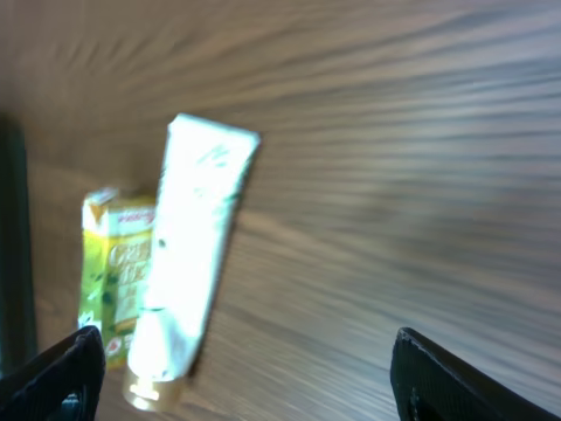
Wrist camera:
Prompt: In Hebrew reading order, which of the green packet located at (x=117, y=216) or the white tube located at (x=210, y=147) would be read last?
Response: The green packet

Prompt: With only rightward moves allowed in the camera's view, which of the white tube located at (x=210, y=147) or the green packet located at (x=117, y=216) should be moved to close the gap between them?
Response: The green packet

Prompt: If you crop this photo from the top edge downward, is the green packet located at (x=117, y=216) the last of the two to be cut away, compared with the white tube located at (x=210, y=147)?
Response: Yes

